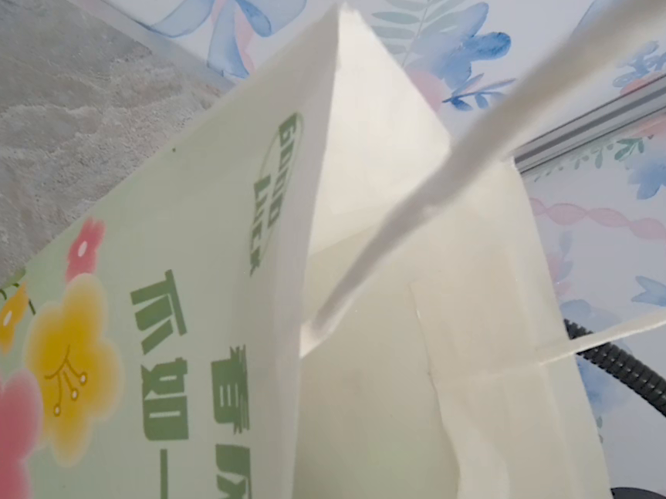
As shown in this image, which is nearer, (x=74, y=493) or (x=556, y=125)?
(x=74, y=493)

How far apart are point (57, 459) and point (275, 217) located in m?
0.11

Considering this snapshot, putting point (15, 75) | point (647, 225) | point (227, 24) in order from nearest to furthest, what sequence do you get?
point (15, 75) < point (227, 24) < point (647, 225)

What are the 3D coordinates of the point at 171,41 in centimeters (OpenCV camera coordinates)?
(-16.2, -18.9, 51.5)

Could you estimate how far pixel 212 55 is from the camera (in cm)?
54.6

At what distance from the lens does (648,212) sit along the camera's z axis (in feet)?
2.41

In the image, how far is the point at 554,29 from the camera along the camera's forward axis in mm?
624

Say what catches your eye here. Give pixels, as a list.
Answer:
- bag (396, 386)

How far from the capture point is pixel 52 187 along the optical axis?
1.117 feet

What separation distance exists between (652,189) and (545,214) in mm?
132

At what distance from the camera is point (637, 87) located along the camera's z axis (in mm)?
741

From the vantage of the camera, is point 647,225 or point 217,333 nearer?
point 217,333

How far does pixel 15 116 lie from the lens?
336 mm

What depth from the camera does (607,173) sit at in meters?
0.78

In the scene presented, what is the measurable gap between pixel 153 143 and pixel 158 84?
0.06 meters

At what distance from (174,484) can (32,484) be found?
83 millimetres

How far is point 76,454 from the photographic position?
146 millimetres

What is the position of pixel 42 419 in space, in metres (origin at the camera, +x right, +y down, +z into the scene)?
(-0.102, 0.056, 0.167)
